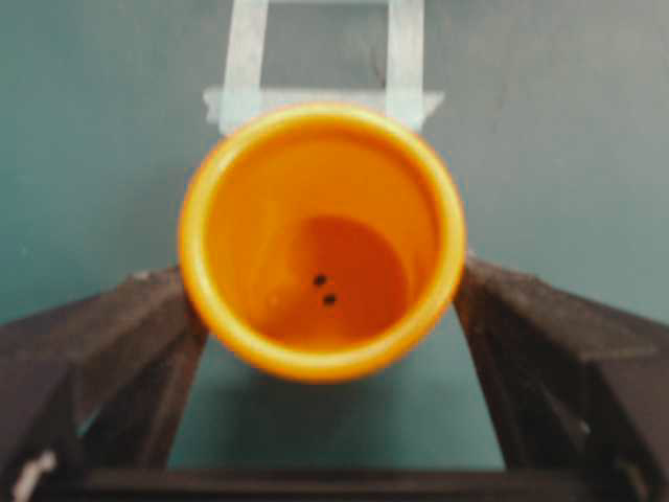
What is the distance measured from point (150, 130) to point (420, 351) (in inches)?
4.04

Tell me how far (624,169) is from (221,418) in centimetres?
13.2

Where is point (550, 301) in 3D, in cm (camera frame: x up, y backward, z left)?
(-0.9, -10.7, -3.7)

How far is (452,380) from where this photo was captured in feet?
0.565

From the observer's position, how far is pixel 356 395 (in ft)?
0.563

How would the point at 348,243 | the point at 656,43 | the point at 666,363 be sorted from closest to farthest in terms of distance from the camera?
the point at 666,363, the point at 348,243, the point at 656,43

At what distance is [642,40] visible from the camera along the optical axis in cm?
20.5

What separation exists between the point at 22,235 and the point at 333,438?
0.104 meters

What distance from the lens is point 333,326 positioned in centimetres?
17.8

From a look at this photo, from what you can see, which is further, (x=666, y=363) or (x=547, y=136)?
(x=547, y=136)

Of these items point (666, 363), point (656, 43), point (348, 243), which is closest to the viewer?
point (666, 363)

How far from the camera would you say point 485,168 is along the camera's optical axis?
0.626ft

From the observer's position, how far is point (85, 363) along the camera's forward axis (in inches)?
3.32

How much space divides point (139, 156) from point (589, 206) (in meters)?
0.130

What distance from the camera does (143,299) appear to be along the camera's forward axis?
0.111 meters

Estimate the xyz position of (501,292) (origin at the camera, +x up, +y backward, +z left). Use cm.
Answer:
(-0.8, -11.7, -3.1)

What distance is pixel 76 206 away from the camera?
0.192 meters

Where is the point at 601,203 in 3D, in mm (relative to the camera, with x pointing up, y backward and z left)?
(12, -186, -78)

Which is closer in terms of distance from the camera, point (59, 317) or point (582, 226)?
point (59, 317)

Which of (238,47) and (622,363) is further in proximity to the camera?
(238,47)

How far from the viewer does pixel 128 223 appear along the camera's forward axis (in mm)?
189

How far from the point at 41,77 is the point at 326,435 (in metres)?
0.140

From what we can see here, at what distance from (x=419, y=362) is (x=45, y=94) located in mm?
139
